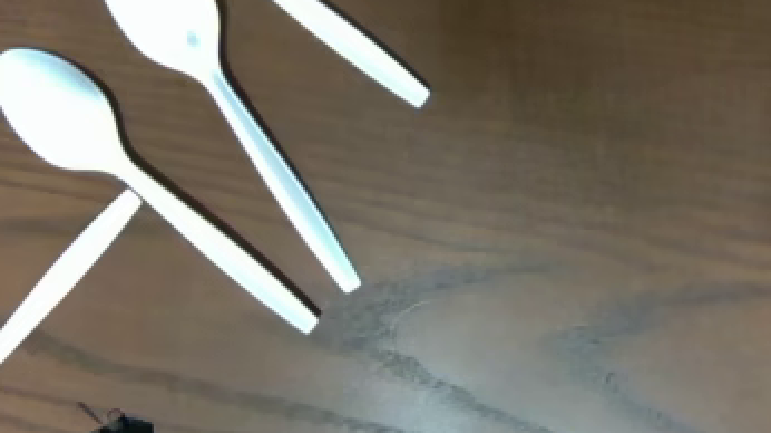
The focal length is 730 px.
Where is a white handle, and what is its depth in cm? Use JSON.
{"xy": [201, 233], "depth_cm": 29.1}
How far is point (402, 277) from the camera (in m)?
0.291
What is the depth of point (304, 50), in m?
0.286
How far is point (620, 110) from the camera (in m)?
0.284
